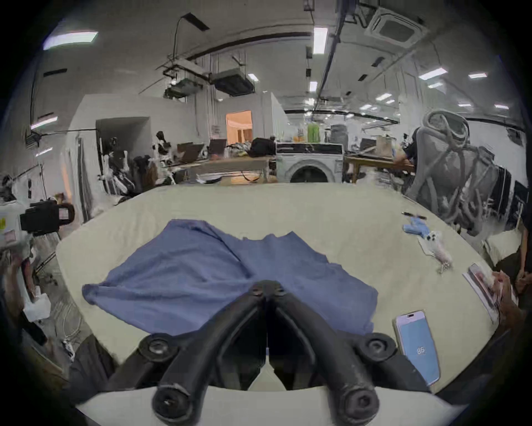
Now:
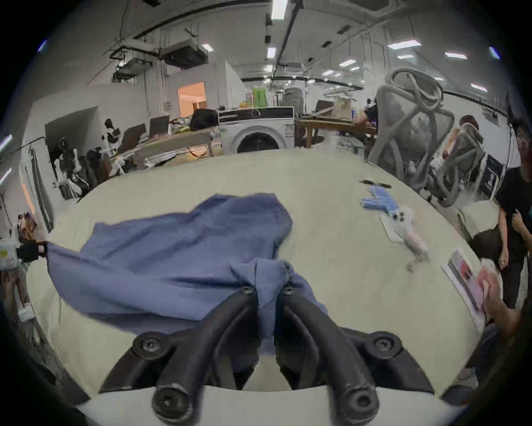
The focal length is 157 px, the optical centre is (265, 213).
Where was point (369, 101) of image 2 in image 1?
[405, 136]
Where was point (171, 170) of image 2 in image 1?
[235, 189]
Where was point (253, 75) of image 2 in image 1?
[295, 108]
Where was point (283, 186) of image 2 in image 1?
[343, 213]
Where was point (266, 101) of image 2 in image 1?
[319, 137]
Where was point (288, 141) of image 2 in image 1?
[337, 176]
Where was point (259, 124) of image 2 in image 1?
[312, 158]
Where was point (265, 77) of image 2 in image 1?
[306, 110]
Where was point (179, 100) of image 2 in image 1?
[227, 125]
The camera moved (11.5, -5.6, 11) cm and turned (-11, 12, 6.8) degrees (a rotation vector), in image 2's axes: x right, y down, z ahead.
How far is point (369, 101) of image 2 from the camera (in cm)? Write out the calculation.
Same point in image 1: (405, 136)
Lens distortion: too large to triangulate
Depth by eye ≈ 329.2 cm
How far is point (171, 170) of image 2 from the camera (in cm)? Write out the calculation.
Same point in image 1: (235, 189)
Lens distortion: too large to triangulate
Depth by eye ≈ 76.5 cm
